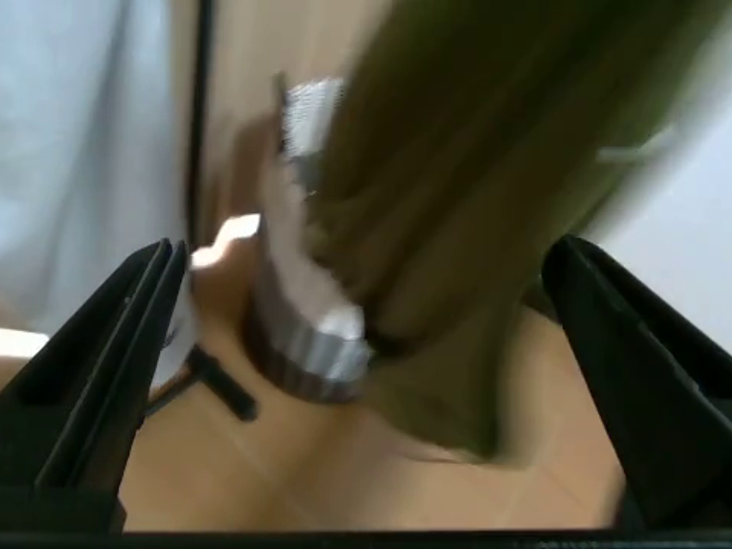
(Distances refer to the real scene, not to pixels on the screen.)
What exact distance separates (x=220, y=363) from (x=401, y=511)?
41.8 centimetres

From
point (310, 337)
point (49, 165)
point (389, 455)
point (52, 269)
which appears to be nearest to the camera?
point (49, 165)

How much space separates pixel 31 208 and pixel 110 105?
0.107m

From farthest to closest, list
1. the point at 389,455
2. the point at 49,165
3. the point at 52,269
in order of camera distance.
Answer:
the point at 389,455 → the point at 52,269 → the point at 49,165

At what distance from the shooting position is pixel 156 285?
0.449ft

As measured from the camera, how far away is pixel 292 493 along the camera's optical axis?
2.697 ft

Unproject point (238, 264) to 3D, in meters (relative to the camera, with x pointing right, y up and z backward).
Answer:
(-0.292, 0.024, -1.131)

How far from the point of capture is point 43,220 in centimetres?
39.2

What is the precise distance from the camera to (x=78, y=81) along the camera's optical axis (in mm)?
320

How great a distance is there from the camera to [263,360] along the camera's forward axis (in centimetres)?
91.1

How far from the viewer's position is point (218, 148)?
0.923 m

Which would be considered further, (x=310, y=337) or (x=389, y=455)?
(x=389, y=455)

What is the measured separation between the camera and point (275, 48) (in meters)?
0.879

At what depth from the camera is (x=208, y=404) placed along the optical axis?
0.880 m

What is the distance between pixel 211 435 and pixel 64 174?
23.26 inches

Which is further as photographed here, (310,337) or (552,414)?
(552,414)

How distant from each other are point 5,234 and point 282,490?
606 mm

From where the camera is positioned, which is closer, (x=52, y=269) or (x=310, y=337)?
(x=52, y=269)

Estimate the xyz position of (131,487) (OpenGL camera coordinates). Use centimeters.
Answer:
(-36.3, -33.1, -75.0)

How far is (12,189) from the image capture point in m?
0.357

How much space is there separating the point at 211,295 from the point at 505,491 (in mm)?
690

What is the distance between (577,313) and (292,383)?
0.794 m

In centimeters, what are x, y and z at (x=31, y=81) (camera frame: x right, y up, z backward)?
(-21.5, 12.4, -30.4)
